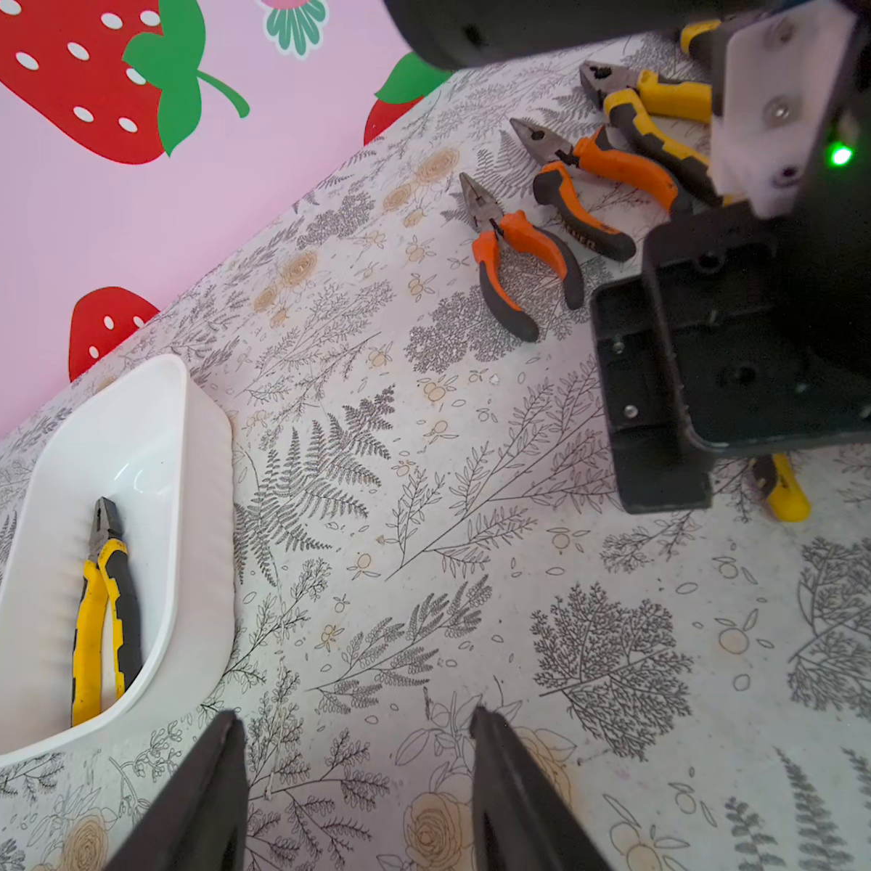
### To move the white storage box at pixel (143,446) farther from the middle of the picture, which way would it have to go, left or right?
Left

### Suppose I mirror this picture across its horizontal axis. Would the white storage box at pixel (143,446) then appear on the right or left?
Left

